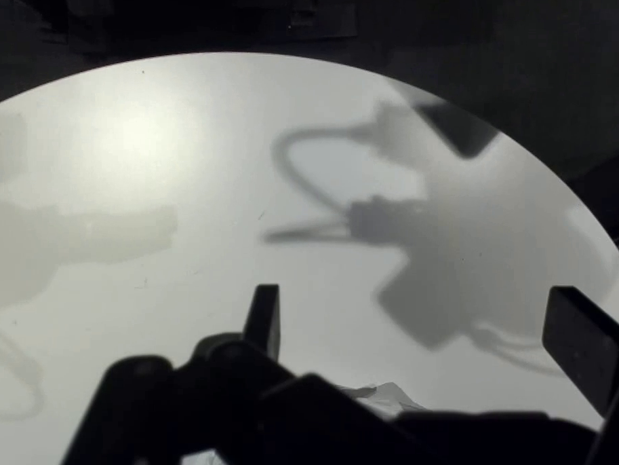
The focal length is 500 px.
<question>What's the range from the camera to the spot at 72,58?
A: 1256 millimeters
B: 588 millimeters</question>
<answer>A</answer>
<question>Which one is more distant from the lens: the spot at 331,77 or the spot at 525,368?
A: the spot at 525,368
B: the spot at 331,77</question>
<answer>A</answer>
<question>Now find how far the spot at 41,394 is from the spot at 72,58.
A: 336 millimeters
B: 486 millimeters
C: 704 millimeters
D: 1018 millimeters</question>
<answer>D</answer>
<question>Of the spot at 41,394 and the spot at 502,80, which has the smaller depth?
A: the spot at 502,80
B: the spot at 41,394</question>
<answer>B</answer>
<question>Please give distance of the spot at 525,368 from the spot at 125,35.
A: 1732 millimeters
B: 1186 millimeters</question>
<answer>B</answer>
